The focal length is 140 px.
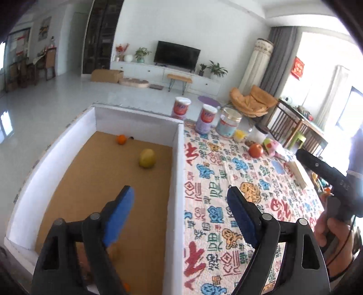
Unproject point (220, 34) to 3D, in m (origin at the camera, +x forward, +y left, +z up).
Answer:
(2.033, -0.824, 2.353)

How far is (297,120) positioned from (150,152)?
7.862 feet

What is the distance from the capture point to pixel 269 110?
2.226 m

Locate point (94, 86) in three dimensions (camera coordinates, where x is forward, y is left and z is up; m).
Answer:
(2.076, 1.591, 1.202)

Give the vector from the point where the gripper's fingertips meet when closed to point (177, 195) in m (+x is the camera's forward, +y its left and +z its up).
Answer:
(0.109, 0.004, -0.044)

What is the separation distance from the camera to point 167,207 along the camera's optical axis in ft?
1.036

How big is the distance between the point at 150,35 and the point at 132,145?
2862 millimetres

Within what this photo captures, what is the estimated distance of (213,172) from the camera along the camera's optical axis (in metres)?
0.449

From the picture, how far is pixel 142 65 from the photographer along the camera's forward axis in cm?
237.1

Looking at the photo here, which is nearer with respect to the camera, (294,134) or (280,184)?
(280,184)

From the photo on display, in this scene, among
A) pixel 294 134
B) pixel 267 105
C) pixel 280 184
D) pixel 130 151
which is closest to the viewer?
pixel 130 151

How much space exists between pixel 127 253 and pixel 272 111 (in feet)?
9.291

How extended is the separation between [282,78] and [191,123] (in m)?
2.513

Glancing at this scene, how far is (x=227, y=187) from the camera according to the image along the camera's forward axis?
1.365 ft

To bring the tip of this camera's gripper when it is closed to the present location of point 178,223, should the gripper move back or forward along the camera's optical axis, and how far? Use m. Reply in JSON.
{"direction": "forward", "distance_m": 0.070}

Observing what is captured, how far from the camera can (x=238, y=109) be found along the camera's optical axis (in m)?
1.955

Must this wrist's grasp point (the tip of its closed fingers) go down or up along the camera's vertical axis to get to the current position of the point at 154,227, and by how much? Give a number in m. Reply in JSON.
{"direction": "down", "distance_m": 0.132}

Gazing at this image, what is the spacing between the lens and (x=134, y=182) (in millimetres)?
343

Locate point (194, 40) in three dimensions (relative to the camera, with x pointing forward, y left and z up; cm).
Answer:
(215.9, -29.8, 219.8)

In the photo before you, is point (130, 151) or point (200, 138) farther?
point (200, 138)

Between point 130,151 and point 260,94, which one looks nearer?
point 130,151

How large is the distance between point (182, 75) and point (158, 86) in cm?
53.5

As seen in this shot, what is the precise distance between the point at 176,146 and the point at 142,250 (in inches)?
10.80

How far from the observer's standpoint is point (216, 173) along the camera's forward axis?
449 millimetres

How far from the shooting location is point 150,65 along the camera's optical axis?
2390mm

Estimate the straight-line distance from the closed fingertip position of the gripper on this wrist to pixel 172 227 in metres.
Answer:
0.117

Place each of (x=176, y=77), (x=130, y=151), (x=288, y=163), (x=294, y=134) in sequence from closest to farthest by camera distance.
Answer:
(x=130, y=151)
(x=288, y=163)
(x=294, y=134)
(x=176, y=77)
